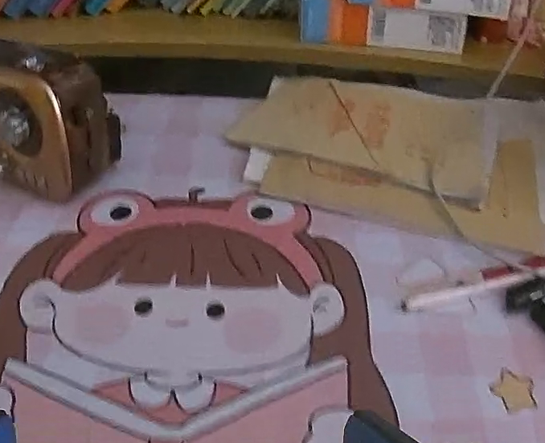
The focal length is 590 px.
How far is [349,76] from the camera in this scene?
0.511m

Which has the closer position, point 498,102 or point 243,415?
point 243,415

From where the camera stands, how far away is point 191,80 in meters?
0.518

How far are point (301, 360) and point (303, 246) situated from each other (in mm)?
83

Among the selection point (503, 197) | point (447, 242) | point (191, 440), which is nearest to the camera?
point (191, 440)

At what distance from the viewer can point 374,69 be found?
0.496m

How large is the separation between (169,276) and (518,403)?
19.2cm

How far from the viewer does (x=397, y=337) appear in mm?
293

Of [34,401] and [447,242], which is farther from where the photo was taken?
[447,242]

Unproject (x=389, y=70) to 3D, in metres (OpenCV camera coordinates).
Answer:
(0.102, -0.128, 0.496)

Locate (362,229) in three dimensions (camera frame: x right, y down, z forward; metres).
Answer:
(0.054, 0.004, 0.359)

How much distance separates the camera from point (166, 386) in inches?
10.28

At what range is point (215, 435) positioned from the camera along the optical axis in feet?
0.796

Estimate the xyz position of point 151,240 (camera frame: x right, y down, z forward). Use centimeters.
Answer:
(-6.9, 1.1, 34.0)

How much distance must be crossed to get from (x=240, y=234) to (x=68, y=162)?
11.0 centimetres

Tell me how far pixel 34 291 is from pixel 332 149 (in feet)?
0.717

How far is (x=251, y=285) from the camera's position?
1.039 feet

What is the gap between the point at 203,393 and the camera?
0.259m

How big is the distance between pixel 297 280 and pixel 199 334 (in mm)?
64

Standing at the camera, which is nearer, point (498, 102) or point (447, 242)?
point (447, 242)

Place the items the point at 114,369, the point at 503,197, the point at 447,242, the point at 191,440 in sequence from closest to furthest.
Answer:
the point at 191,440 < the point at 114,369 < the point at 447,242 < the point at 503,197

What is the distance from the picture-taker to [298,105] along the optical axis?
0.463 metres

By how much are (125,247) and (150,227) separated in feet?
0.071
